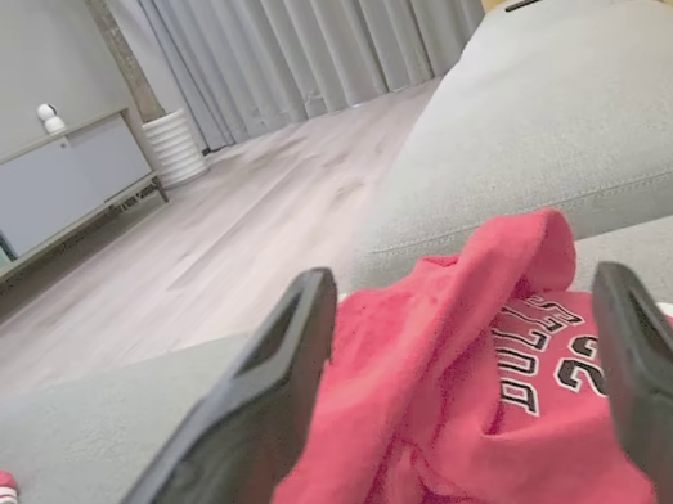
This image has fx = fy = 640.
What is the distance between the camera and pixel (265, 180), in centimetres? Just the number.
294
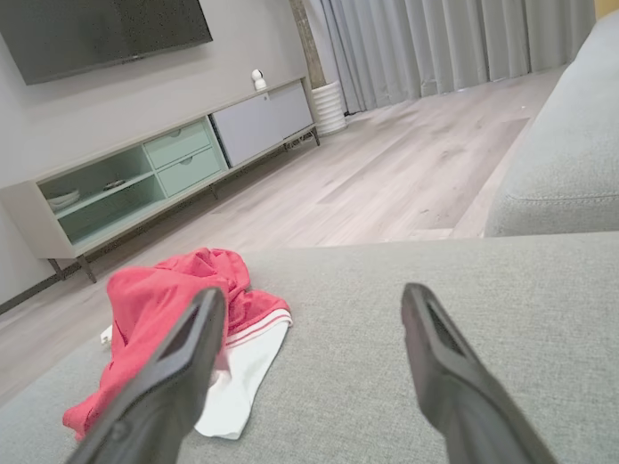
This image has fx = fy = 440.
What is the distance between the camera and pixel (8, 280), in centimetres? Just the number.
201
